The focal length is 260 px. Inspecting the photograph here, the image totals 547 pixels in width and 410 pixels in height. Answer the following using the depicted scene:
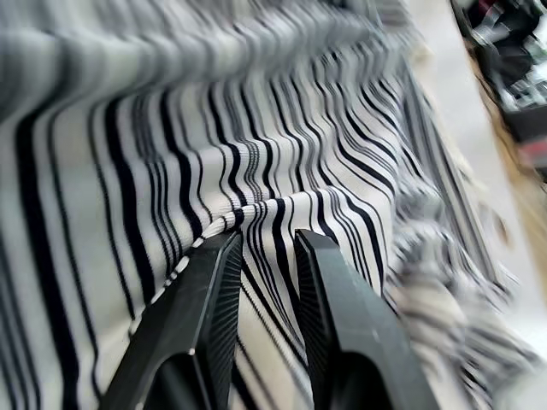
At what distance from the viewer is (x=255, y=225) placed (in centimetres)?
10.5

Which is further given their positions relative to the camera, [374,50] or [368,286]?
[374,50]

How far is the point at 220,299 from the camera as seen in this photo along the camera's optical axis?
6.7 cm

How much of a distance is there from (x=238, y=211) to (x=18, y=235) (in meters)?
0.07

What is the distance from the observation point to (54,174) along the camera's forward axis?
0.251 ft

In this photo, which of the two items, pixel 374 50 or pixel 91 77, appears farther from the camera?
pixel 374 50

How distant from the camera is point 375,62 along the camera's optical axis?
0.567ft

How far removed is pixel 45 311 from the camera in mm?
72

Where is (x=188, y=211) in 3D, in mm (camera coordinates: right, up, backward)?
(-31, 3, -96)

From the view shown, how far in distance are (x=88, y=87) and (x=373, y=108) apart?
6.08 inches

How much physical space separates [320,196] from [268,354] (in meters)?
0.07

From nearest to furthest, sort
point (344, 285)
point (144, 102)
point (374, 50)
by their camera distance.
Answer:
point (344, 285) → point (144, 102) → point (374, 50)

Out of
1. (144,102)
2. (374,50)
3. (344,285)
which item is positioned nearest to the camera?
(344,285)

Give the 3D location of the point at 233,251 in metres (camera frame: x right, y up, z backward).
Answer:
(-0.013, -0.010, -0.087)

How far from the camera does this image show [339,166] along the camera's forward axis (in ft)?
0.46

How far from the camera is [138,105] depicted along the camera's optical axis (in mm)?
89

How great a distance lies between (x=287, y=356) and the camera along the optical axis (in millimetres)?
97

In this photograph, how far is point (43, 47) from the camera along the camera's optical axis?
0.245ft

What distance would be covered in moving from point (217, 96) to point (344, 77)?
0.09m

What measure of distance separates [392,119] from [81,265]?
186 mm

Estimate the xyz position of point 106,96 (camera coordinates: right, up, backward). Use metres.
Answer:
(-0.052, 0.040, -0.083)

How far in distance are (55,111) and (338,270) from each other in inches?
3.67
